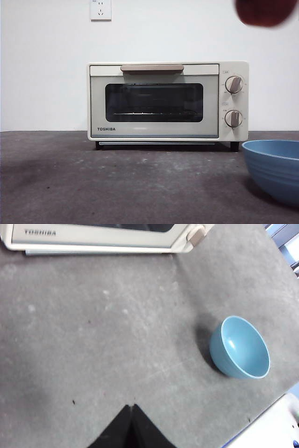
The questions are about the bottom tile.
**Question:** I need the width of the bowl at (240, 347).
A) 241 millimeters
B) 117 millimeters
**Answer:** B

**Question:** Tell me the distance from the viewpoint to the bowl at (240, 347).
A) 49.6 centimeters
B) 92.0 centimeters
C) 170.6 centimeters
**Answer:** A

